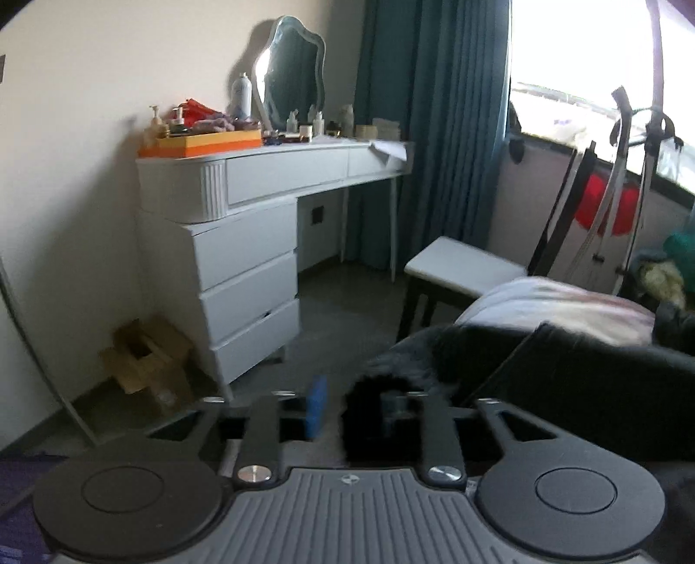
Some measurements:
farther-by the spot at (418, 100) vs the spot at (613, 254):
14.5 in.
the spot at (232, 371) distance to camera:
41.6 in.
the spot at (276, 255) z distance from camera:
42.3 in.
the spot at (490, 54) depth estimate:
47.5 in.
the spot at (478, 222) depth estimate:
63.8 in.
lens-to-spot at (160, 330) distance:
41.2 in.
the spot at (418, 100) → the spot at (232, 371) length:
65.7 in.
